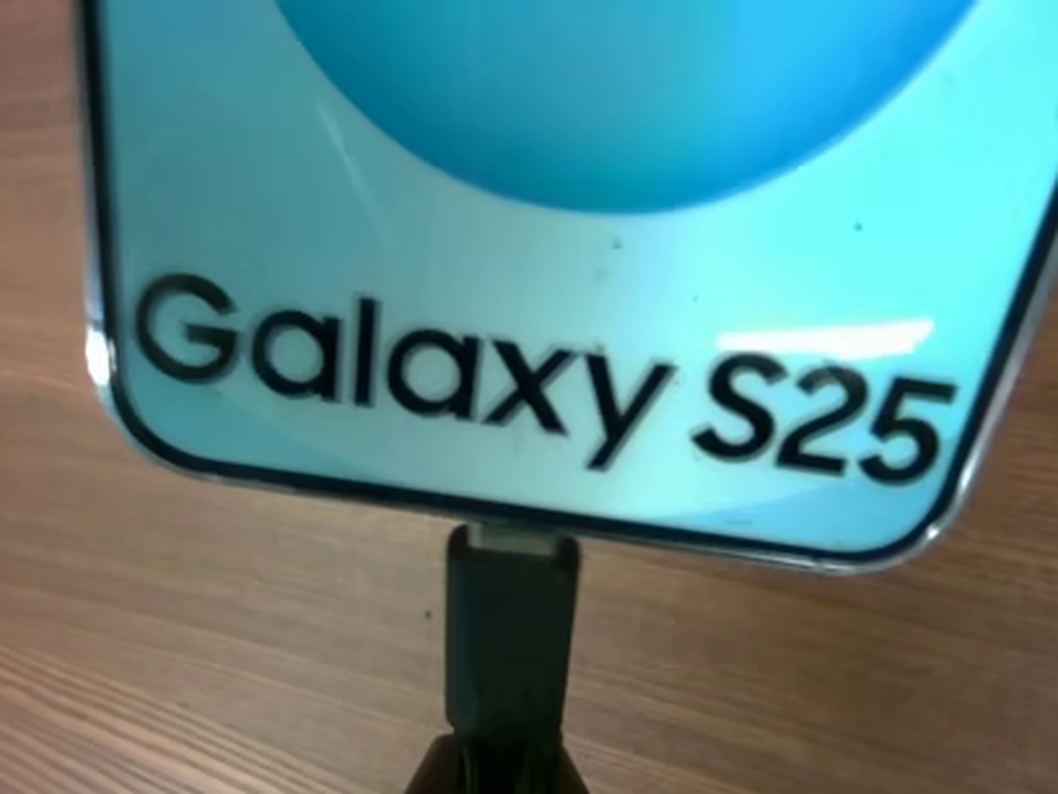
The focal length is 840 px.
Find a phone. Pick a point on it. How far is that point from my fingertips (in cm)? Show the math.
Where the fingertips would meet: pixel (498, 773), depth ≈ 9.5 cm
Phone: pixel (569, 263), depth ≈ 5.7 cm
Ahead = object depth - fingertip depth = 5.7 - 9.5 = -3.8 cm
Right of the fingertips ≈ 0.5 cm
Down from the fingertips ≈ -4.9 cm
Distance = √(ahead² + right² + down²) = √((-3.8)² + 0.5² + (-4.9)²) = 6.2 cm
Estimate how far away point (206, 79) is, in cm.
5.5
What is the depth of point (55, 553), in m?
0.39
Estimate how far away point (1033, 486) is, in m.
0.24
